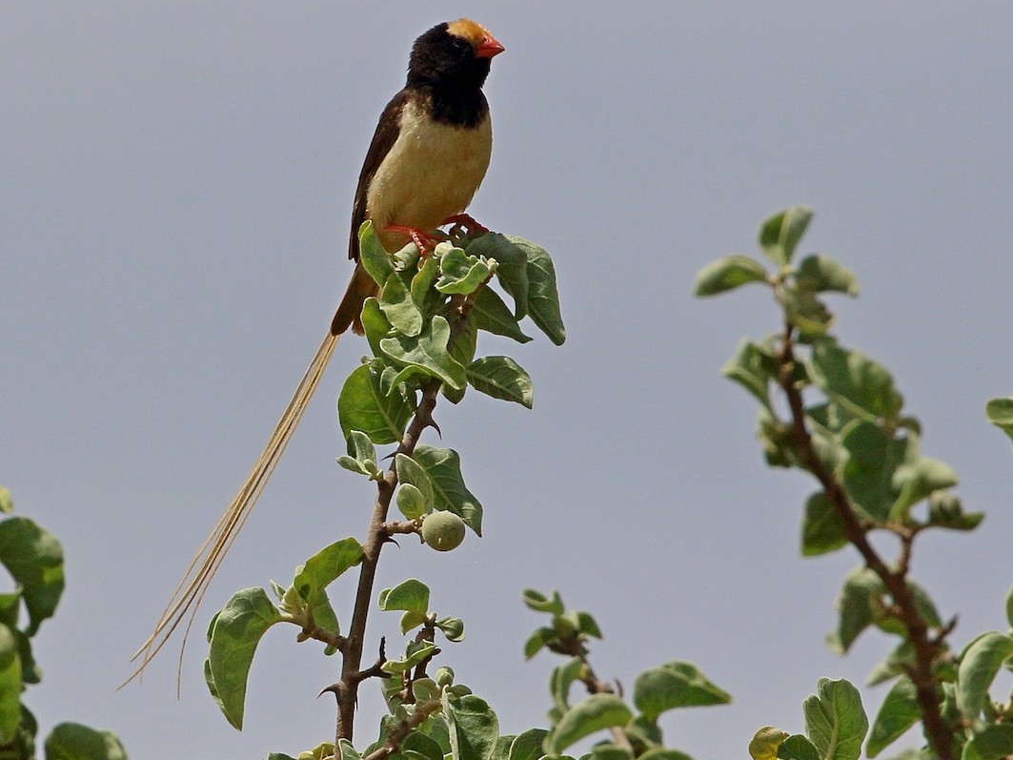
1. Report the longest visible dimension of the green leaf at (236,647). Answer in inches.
1.7
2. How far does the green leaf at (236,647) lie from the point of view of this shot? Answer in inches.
27.5
